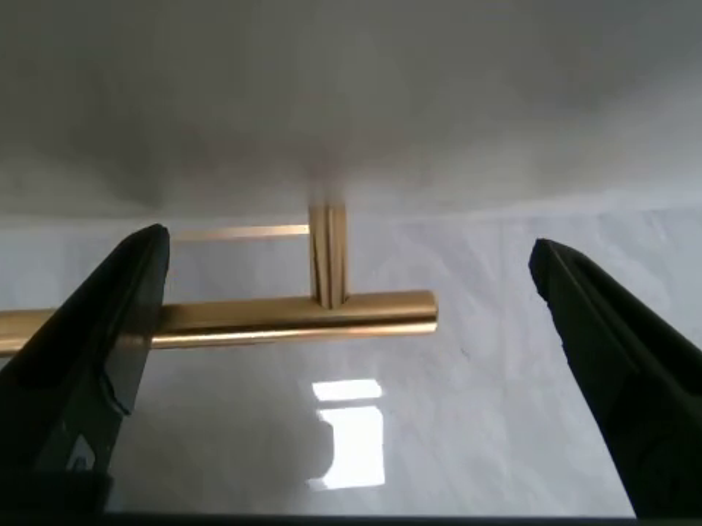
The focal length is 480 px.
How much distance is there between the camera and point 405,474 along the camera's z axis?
1.772 ft

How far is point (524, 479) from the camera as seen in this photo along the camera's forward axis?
1.818ft

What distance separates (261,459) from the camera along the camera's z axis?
522 millimetres

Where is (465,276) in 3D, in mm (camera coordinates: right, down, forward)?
(122, 15, 526)

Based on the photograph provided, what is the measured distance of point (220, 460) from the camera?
1.695 ft

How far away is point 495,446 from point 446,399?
0.260 ft

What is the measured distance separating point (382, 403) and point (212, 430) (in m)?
0.19

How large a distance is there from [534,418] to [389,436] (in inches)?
6.48

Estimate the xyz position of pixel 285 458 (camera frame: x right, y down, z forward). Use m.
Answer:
(-0.073, 0.216, 0.525)

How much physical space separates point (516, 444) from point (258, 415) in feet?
0.96

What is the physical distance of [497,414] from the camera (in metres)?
0.55

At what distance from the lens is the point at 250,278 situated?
1.615 feet

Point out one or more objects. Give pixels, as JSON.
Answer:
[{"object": "handle", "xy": [234, 317]}]

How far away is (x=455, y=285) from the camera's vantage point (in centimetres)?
52.5

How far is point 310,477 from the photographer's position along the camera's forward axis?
1.738ft
